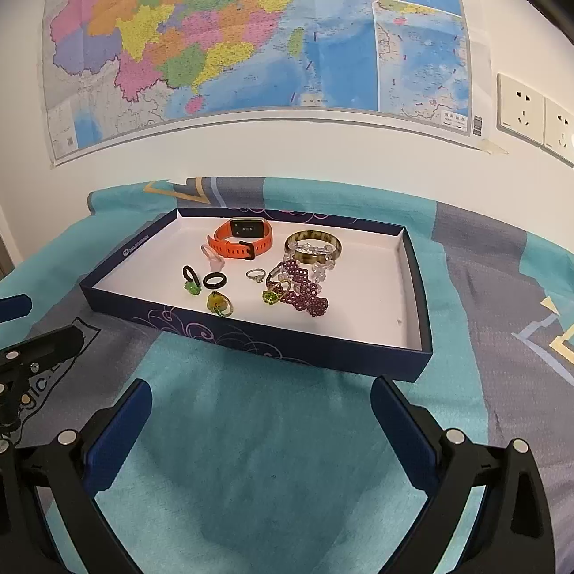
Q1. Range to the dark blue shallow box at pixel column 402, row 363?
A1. Looking through the camera, the dark blue shallow box at pixel column 402, row 363 is about 0.146 m away.

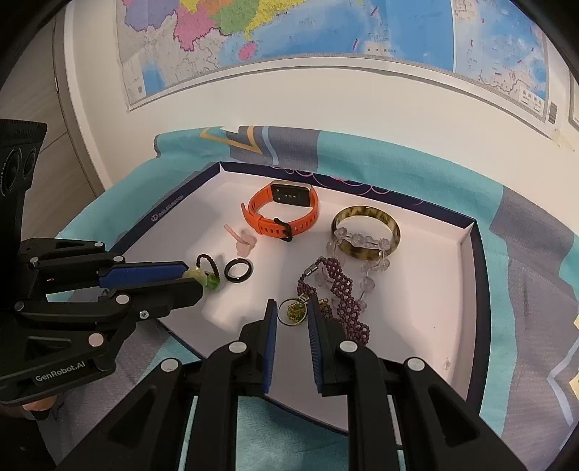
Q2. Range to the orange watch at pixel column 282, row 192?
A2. Looking through the camera, the orange watch at pixel column 282, row 192 is about 0.215 m away.

